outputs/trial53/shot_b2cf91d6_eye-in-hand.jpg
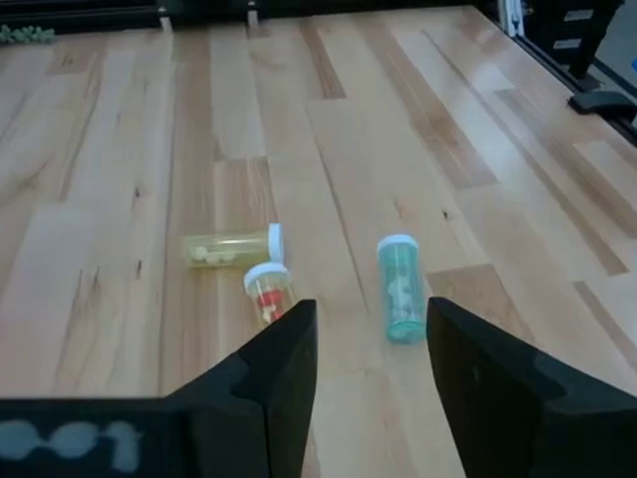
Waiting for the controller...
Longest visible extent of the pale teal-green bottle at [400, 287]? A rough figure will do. 7 cm.
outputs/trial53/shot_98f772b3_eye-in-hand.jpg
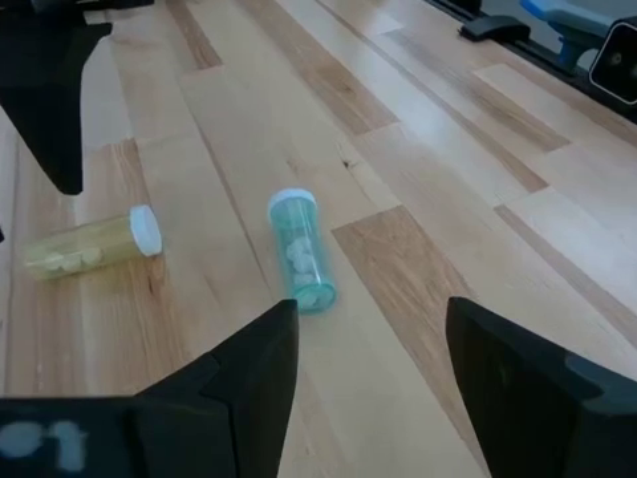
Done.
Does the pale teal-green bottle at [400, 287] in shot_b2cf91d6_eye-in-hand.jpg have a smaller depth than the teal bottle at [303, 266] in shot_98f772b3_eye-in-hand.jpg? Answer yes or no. No.
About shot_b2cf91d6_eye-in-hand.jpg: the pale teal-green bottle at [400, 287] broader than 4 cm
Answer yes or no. No.
